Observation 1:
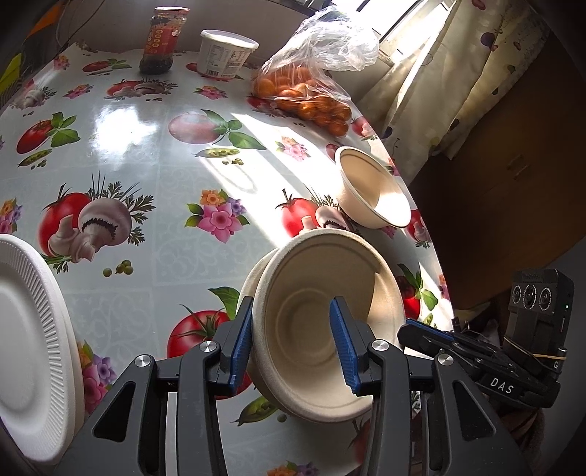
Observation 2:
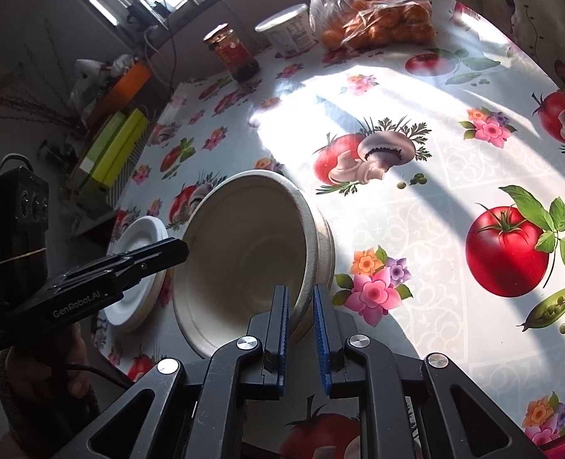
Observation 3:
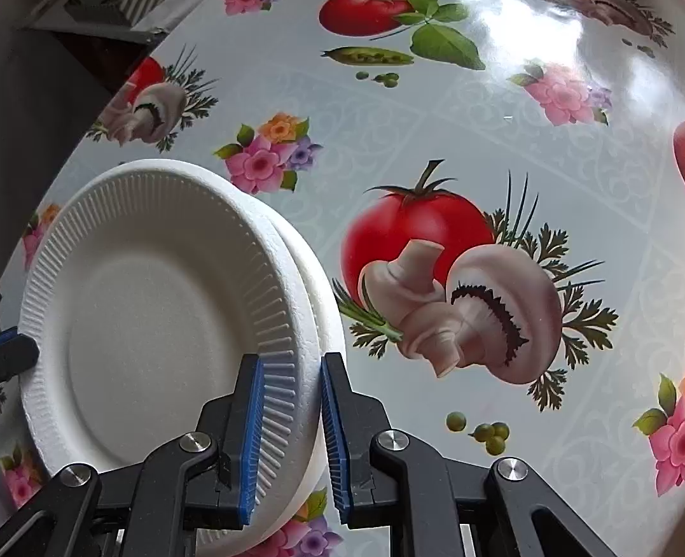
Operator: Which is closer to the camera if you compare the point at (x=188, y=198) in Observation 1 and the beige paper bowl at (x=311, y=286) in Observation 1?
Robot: the beige paper bowl at (x=311, y=286) in Observation 1
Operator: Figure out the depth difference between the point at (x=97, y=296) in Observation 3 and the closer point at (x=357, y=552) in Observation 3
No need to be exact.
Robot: 3 cm
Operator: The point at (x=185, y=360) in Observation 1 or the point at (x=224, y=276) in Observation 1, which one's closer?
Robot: the point at (x=185, y=360) in Observation 1
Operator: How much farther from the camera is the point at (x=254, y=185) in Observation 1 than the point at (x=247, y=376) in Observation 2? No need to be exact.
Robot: 17 cm
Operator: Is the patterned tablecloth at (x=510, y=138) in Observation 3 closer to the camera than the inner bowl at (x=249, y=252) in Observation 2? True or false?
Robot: true
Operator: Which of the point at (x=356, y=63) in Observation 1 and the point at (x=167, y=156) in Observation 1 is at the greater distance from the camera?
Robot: the point at (x=356, y=63) in Observation 1
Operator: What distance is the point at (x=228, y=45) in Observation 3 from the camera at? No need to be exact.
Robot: 24 cm
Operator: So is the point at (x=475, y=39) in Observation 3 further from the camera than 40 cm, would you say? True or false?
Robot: false
